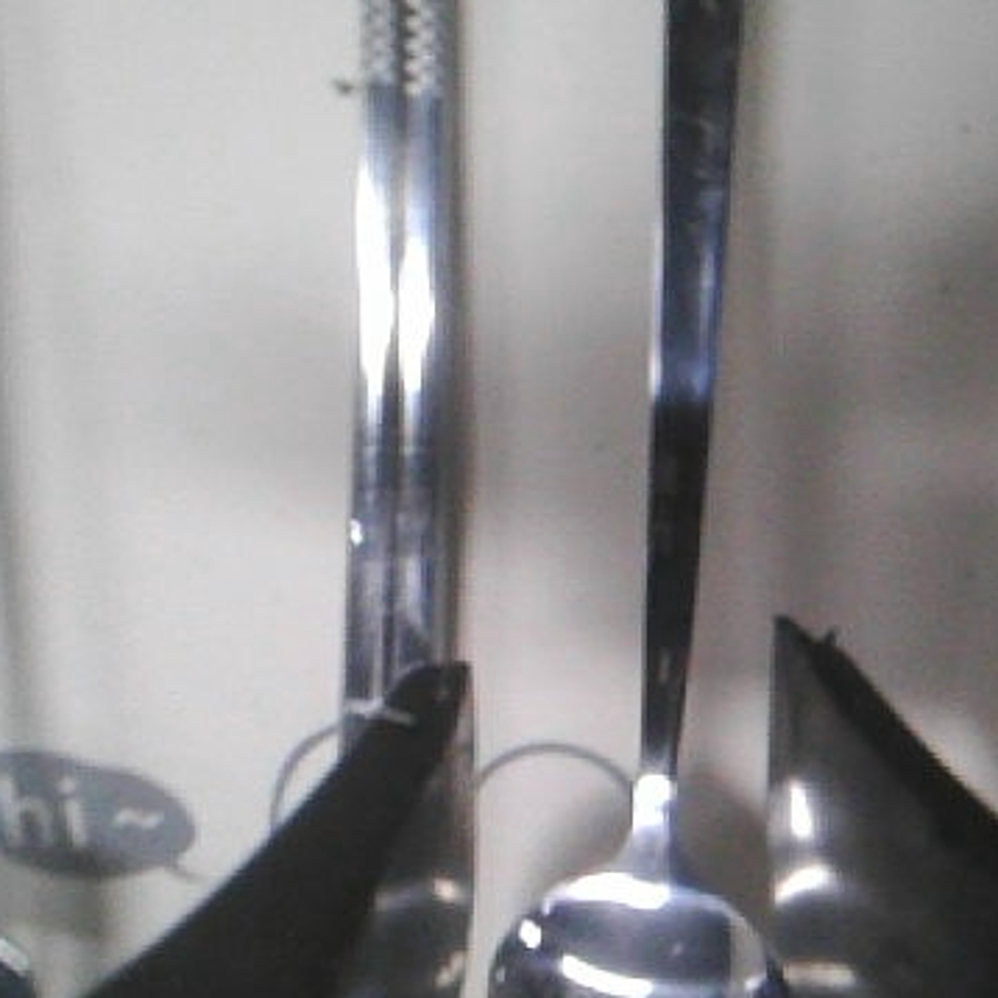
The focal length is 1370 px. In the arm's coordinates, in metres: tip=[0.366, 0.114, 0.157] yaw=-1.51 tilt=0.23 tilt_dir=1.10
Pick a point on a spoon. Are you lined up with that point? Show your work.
Spoon: pixel (631, 979)
Where the gripper would land: (697, 600)
Offset right in the picture ≈ -0.008 m
Offset up in the picture ≈ -0.045 m
Picture right, in the arm's axes = (cos(yaw), sin(yaw)) = (cos(-1.51), sin(-1.51)) = (0.061, -0.998)
Picture up, in the arm's axes = (-sin(yaw), cos(yaw)) = (0.998, 0.061)
Move = offset right · picture right + offset up · picture up = -0.008 · (0.061, -0.998) + (-0.045) · (0.998, 0.061) = (-0.045, 0.005) m
New position = tip + move = (0.366, 0.114) + (-0.045, 0.005) = (0.321, 0.119) m
Distance to move = √((-0.045)² + 0.005²) = 0.045 m
Lined up (within 0.02 m)? 0.045 ≥ 0.02, so no
